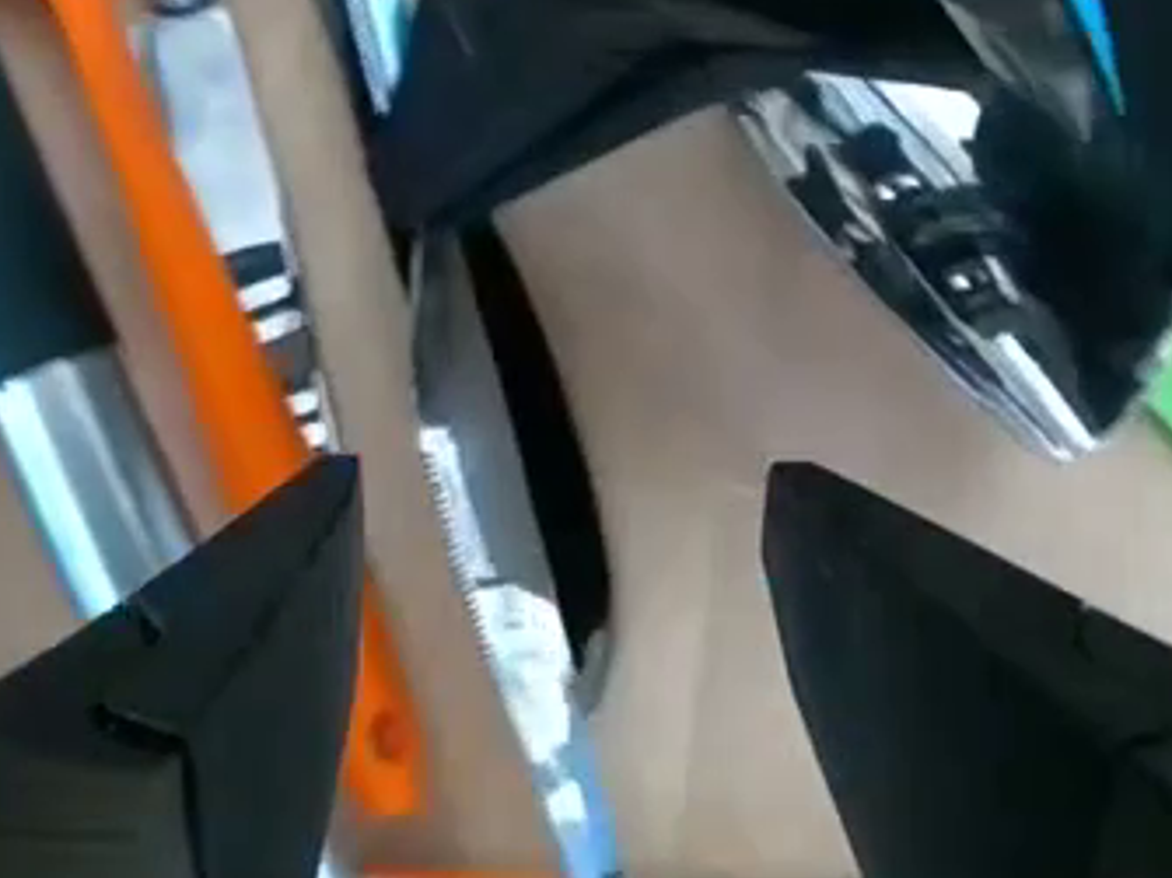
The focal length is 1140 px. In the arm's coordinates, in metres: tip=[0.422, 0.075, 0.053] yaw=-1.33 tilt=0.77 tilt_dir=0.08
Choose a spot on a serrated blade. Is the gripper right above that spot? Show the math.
Serrated blade: pixel (484, 585)
Where the gripper would land: (477, 607)
Offset right in the picture: about 0.001 m
Offset up in the picture: about 0.003 m
Picture right, in the arm's axes = (cos(yaw), sin(yaw)) = (cos(-1.33), sin(-1.33)) = (0.238, -0.971)
Picture up, in the arm's axes = (-sin(yaw), cos(yaw)) = (0.971, 0.238)
Move = offset right * picture right + offset up * picture up = 0.001 * (0.238, -0.971) + 0.003 * (0.971, 0.238) = (0.003, 0.000) m
New position = tip + move = (0.422, 0.075) + (0.003, 0.000) = (0.425, 0.075) m
Distance to move = sqrt(0.003^2 + 0.000^2) = 0.003 m
Lined up (within 0.02 m)? 0.003 < 0.02, so yes
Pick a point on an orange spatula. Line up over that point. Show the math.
Orange spatula: pixel (113, 82)
Where the gripper would land: (477, 607)
Offset right in the picture: about -0.061 m
Offset up in the picture: about 0.082 m
Picture right, in the arm's axes = (cos(yaw), sin(yaw)) = (cos(-1.33), sin(-1.33)) = (0.238, -0.971)
Picture up, in the arm's axes = (-sin(yaw), cos(yaw)) = (0.971, 0.238)
Move = offset right * picture right + offset up * picture up = -0.061 * (0.238, -0.971) + 0.082 * (0.971, 0.238) = (0.065, 0.079) m
New position = tip + move = (0.422, 0.075) + (0.065, 0.079) = (0.487, 0.154) m
Distance to move = sqrt(0.065^2 + 0.079^2) = 0.102 m
Lined up to begin with (within 0.02 m)? 0.102 >= 0.02, so no
